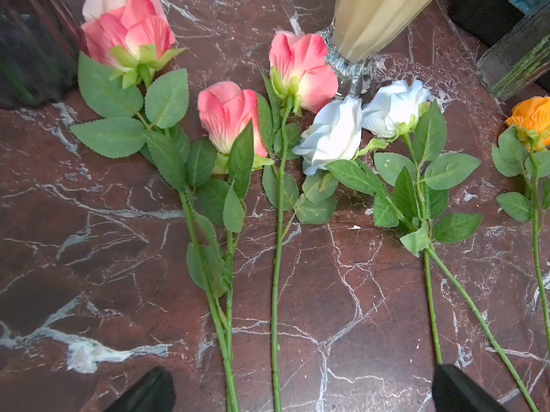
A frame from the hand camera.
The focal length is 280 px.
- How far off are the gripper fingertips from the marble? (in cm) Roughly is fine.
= 21
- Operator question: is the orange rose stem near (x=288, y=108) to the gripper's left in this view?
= Yes.
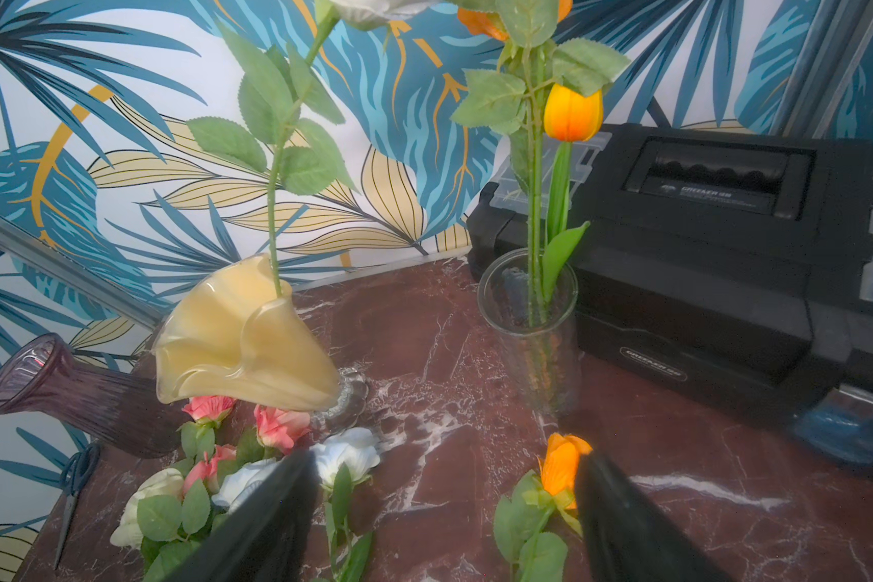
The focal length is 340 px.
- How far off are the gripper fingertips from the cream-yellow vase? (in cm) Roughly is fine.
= 29
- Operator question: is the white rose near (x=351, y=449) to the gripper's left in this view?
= Yes.
